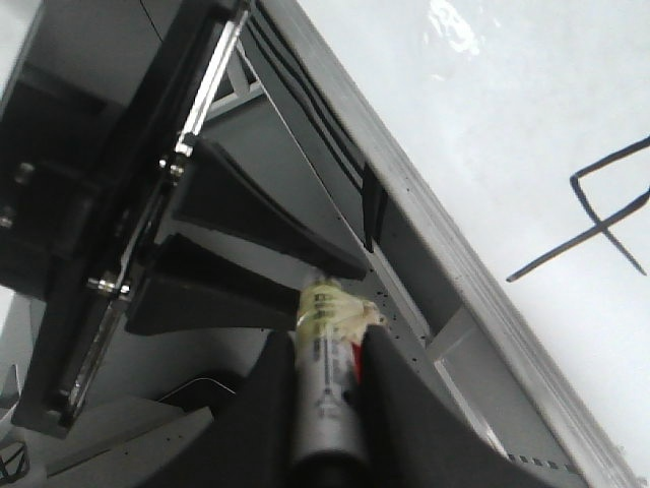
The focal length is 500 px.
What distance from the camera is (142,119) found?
0.143 m

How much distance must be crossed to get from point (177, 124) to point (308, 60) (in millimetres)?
163

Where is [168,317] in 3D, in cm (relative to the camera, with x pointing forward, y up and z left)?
(16.8, -2.8, 5.4)

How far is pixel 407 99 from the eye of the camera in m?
0.261

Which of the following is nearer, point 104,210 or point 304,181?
point 104,210

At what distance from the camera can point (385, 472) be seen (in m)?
0.076

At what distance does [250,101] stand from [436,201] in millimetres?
1132

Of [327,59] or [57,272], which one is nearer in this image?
[57,272]

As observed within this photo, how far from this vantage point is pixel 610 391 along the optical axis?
20.9 cm

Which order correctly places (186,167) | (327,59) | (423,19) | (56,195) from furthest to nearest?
(327,59)
(423,19)
(186,167)
(56,195)

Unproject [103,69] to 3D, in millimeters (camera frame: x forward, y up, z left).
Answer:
(168, 55, 76)

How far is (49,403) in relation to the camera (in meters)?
0.161

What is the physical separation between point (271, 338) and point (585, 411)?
17.0cm

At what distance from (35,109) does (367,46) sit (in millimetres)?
188

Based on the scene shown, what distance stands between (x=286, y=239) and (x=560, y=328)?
5.30 inches

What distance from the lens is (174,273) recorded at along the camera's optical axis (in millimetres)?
163

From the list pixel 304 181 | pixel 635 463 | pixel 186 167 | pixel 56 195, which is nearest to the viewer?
pixel 56 195

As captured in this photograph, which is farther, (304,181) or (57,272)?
(304,181)

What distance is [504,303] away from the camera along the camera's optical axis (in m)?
0.234

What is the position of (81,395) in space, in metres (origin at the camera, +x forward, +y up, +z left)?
(0.169, -0.055, 0.083)

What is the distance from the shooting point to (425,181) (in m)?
0.258

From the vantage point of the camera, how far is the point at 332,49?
29.2cm

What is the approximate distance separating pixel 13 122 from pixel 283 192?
1.109m
